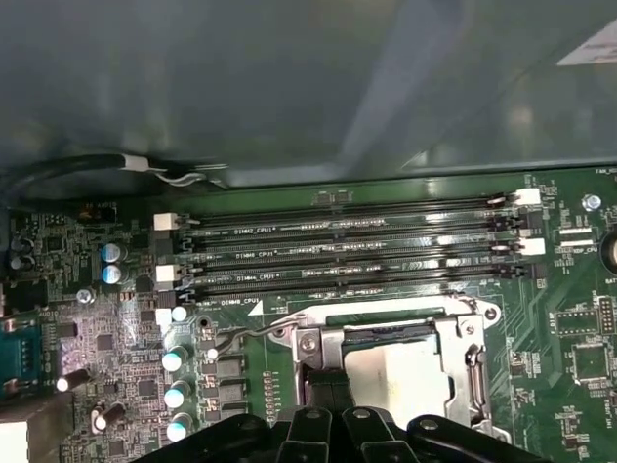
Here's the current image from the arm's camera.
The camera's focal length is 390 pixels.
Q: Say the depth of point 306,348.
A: 162 millimeters, roughly.
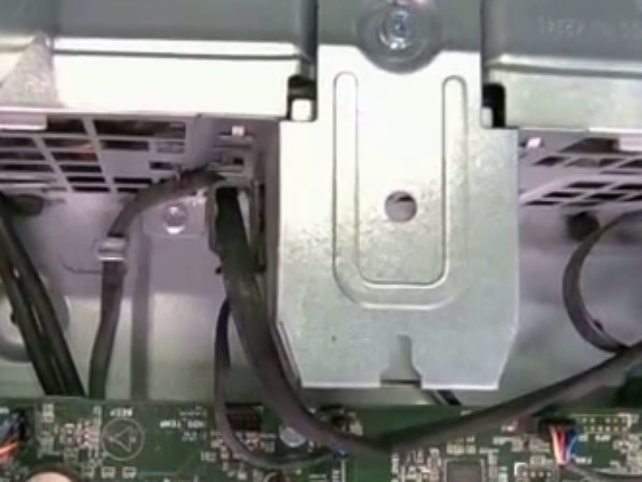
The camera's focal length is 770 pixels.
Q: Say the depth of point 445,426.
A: 227 millimeters, roughly.
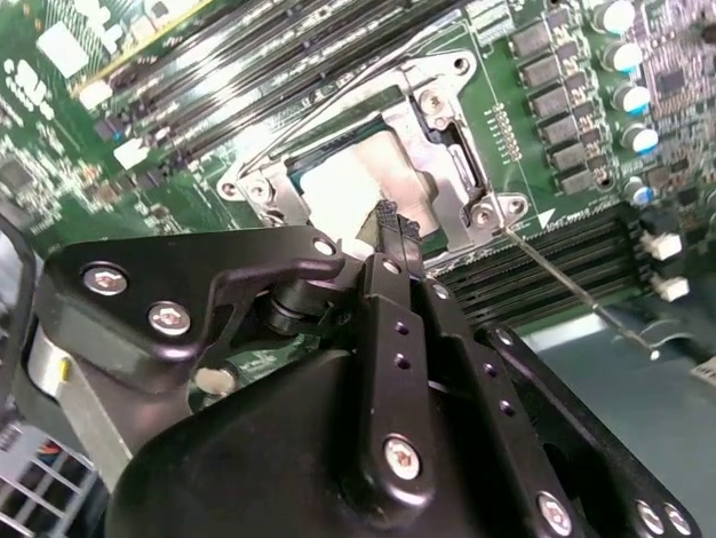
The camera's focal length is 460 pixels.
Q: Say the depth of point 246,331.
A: 103 millimeters, roughly.
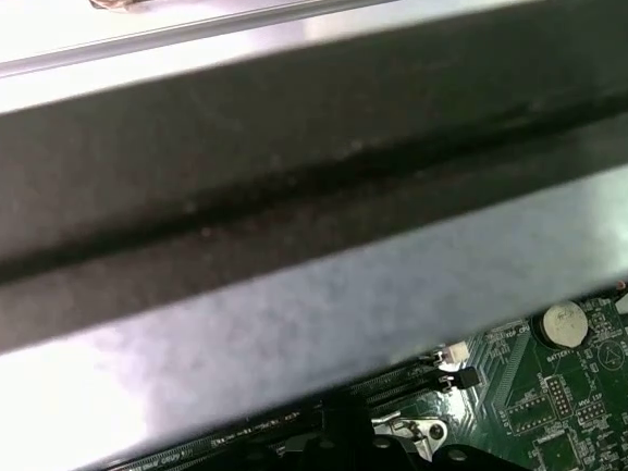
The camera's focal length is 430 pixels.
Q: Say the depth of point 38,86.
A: 198 millimeters, roughly.
